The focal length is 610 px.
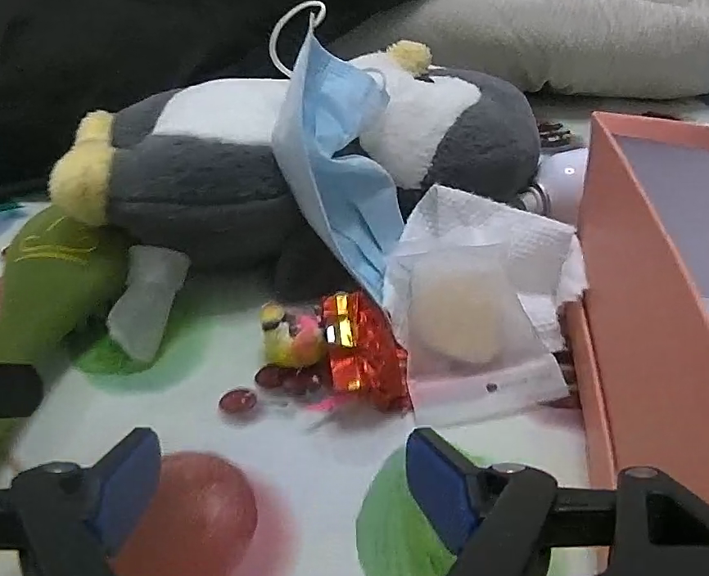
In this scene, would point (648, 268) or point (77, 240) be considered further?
point (77, 240)

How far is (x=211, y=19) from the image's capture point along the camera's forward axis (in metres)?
0.468

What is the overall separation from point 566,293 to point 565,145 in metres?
0.273

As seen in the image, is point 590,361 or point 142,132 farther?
point 142,132

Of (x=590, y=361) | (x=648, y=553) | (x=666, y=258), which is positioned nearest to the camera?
(x=648, y=553)

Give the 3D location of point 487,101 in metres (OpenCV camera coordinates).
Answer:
(0.088, -0.121, 0.377)

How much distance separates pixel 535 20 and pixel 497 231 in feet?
1.005

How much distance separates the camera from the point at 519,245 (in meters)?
0.345

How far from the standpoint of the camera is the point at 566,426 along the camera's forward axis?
28.8 centimetres

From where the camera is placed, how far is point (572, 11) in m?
0.541

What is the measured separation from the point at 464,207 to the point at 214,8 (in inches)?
11.18

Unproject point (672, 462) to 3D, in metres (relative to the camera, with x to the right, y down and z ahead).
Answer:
(0.106, 0.056, 0.174)

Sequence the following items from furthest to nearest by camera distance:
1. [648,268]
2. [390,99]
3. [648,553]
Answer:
[390,99] → [648,268] → [648,553]

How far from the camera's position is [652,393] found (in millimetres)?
204

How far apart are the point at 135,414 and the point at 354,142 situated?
196mm

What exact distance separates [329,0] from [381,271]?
0.885 feet

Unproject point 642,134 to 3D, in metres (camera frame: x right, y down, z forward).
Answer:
(0.162, -0.085, 0.305)

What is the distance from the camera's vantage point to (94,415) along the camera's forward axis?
293mm

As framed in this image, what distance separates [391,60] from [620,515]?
0.359 m

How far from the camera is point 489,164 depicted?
0.367 metres

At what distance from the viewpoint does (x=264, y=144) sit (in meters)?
0.330

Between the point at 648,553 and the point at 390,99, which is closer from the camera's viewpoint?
the point at 648,553

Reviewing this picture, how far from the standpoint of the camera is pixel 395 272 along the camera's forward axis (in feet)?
1.120
